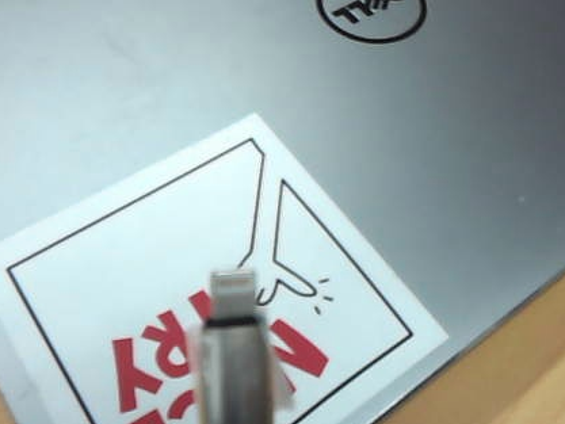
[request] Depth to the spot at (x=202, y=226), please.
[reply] 17.3 cm.
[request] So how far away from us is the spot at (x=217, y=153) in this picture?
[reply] I'd estimate 18.7 cm.
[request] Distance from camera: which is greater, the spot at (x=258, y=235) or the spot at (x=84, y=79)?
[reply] That's the spot at (x=84, y=79).
